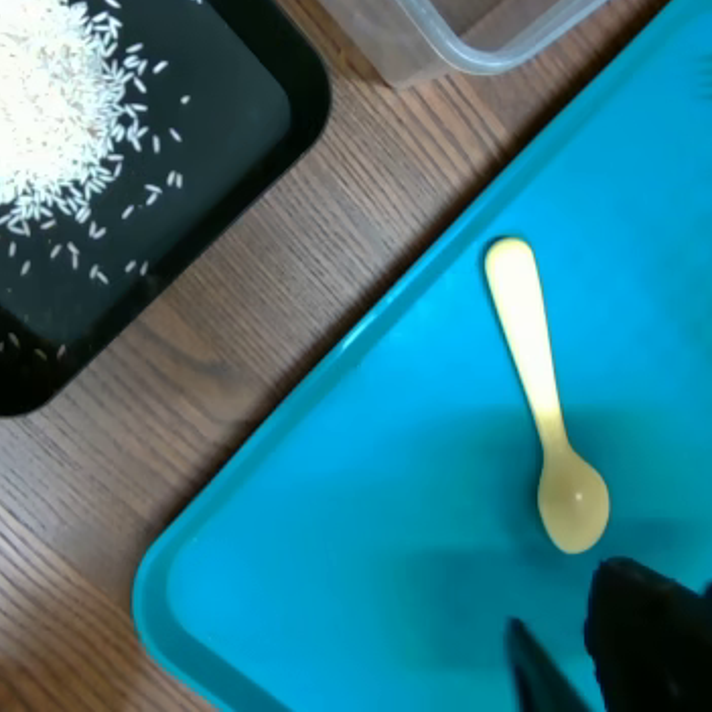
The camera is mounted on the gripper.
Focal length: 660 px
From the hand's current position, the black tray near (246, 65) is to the left.
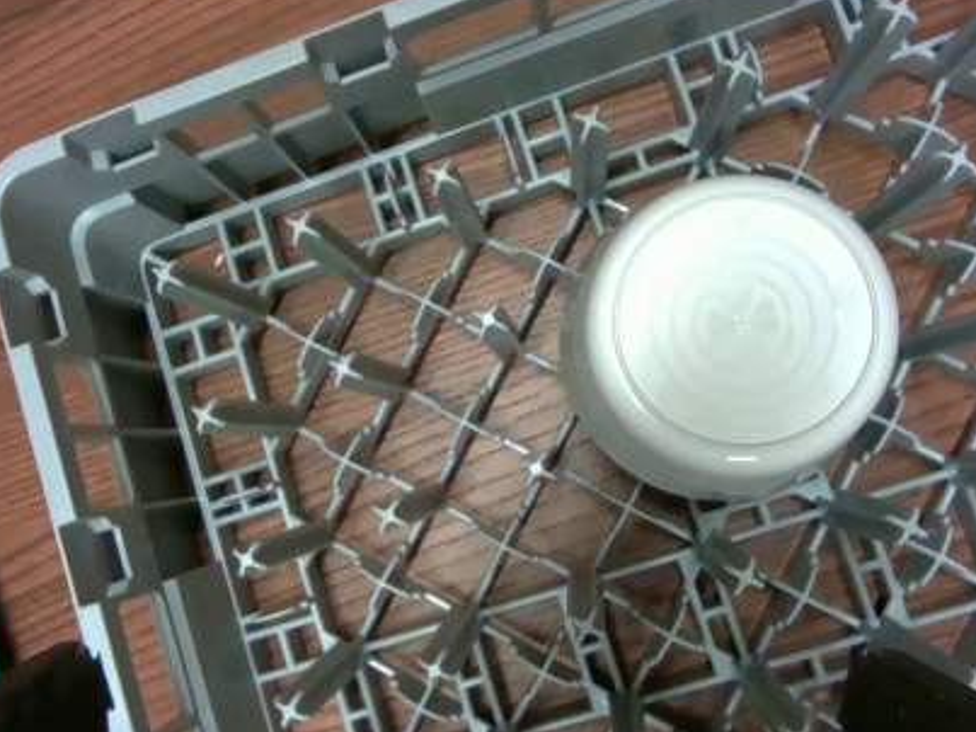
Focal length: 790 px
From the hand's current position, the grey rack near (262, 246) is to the left.
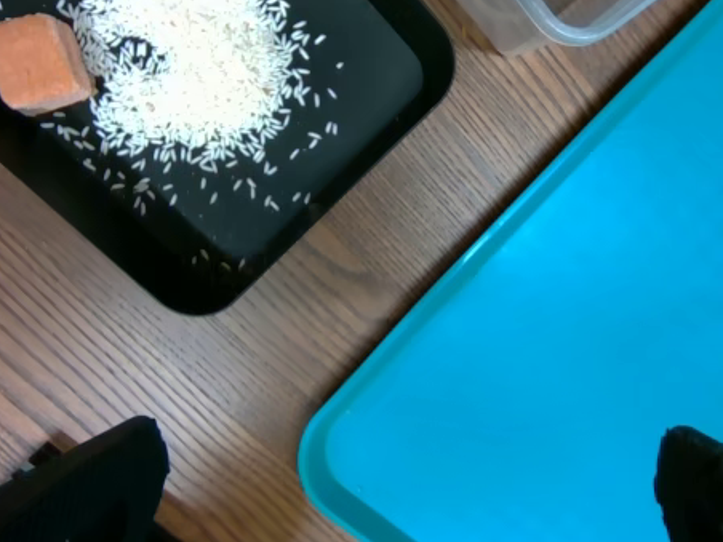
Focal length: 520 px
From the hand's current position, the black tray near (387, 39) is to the left.
